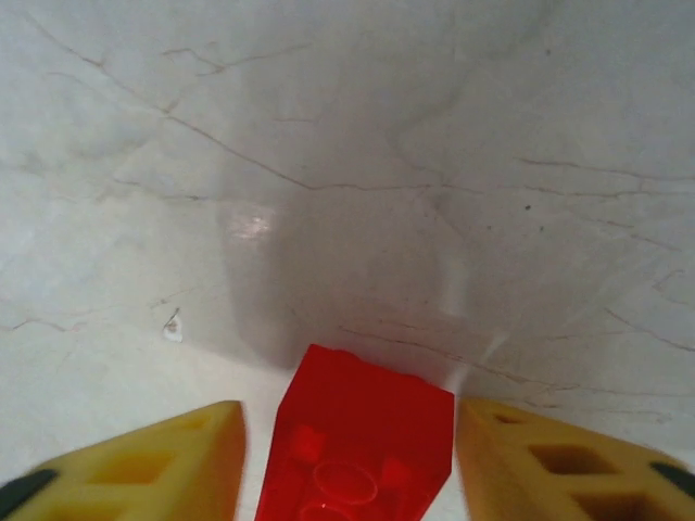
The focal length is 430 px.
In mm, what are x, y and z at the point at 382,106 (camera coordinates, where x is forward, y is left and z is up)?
(69, -7, 25)

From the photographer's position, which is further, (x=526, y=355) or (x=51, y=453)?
(x=51, y=453)

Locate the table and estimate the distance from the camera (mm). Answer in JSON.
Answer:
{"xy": [349, 163], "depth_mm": 75}

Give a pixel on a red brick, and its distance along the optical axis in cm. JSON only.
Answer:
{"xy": [357, 433], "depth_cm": 7.4}

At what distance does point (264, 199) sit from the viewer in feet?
0.271

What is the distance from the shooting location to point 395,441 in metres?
0.074

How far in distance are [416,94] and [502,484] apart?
63 mm

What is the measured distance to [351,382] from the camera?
0.272 feet

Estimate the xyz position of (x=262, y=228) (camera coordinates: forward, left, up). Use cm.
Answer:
(8.6, 1.6, 0.7)

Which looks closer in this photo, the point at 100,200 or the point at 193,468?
the point at 193,468

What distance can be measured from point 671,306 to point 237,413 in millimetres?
82

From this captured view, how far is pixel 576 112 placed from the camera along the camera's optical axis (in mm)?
62

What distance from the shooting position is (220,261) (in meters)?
0.092

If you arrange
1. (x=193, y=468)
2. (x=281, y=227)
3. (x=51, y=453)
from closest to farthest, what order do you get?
(x=193, y=468), (x=281, y=227), (x=51, y=453)

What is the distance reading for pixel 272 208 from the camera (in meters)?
0.083

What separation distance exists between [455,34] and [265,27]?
1.17 inches

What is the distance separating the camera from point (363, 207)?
0.256 feet

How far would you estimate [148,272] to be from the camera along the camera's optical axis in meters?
0.100

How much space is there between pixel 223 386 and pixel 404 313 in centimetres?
5.6
